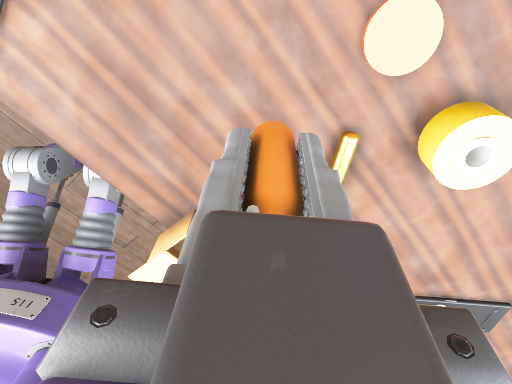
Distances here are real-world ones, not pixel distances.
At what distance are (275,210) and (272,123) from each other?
74 mm

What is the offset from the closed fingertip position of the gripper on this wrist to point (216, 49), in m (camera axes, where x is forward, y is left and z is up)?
(0.120, 0.047, 0.108)

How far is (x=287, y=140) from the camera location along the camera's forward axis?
0.158 m

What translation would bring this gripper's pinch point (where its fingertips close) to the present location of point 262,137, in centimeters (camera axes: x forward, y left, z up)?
(-0.7, 0.6, 0.3)

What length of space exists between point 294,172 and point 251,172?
0.019m

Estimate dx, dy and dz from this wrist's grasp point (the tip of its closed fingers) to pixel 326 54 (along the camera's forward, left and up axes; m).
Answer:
(0.118, -0.056, 0.102)

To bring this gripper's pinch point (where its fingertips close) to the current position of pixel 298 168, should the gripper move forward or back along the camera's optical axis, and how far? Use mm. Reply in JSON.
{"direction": "back", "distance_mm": 20}

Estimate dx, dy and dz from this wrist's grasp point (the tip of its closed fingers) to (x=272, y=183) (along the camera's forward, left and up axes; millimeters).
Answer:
(-46, 3, -23)

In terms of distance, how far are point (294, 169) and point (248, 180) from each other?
22mm

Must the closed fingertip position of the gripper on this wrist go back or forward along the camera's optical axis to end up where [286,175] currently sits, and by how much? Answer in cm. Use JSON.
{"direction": "back", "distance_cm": 3.9}

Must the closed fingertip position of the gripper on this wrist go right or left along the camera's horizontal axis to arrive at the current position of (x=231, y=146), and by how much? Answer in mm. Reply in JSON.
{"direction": "left", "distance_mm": 21}

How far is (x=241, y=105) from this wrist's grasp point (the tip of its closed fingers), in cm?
16.5

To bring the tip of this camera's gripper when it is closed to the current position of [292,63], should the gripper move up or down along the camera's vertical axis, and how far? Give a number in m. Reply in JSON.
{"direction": "up", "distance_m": 0.096}

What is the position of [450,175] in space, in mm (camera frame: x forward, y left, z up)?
(307, -196, 17)

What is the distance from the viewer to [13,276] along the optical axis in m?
0.696

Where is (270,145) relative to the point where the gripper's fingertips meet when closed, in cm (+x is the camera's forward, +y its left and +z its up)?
(-1.8, 0.3, -0.3)

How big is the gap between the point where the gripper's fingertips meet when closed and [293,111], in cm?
16.4

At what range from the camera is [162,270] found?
0.392m

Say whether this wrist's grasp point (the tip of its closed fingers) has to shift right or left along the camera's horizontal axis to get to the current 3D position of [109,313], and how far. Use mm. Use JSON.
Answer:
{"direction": "left", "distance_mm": 37}

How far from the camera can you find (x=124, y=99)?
319 mm
